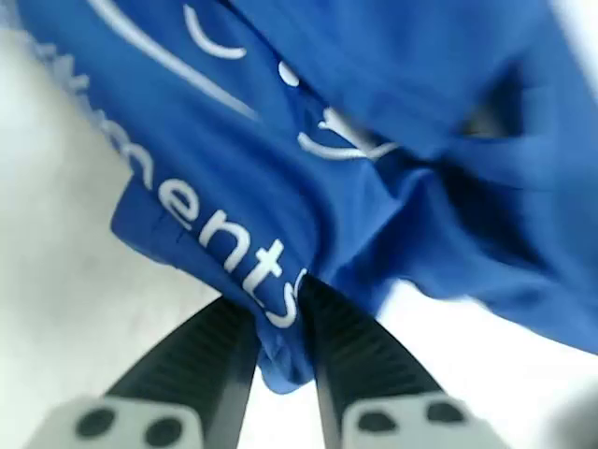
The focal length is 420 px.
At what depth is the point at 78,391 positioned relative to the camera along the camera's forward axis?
7.45 inches

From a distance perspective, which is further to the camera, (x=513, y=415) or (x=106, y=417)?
(x=513, y=415)

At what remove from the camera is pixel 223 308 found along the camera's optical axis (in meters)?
0.115

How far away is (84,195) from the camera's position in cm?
16.3

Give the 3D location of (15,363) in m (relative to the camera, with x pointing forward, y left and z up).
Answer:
(0.184, 0.128, -0.061)

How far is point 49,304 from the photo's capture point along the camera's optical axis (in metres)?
0.176

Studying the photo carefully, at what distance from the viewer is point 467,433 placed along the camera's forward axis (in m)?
0.070

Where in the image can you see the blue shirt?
(308, 140)

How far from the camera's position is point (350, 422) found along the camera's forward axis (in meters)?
0.073

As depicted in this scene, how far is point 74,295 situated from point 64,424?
0.119m

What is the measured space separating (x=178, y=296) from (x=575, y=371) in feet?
0.588

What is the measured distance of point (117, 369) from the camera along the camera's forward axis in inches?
7.33

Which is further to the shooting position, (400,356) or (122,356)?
(122,356)

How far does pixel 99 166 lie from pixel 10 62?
0.149 ft

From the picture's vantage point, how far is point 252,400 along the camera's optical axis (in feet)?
0.629

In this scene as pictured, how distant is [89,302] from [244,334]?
0.103 meters

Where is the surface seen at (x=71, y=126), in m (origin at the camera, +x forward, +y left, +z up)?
(0.155, 0.087, 0.036)
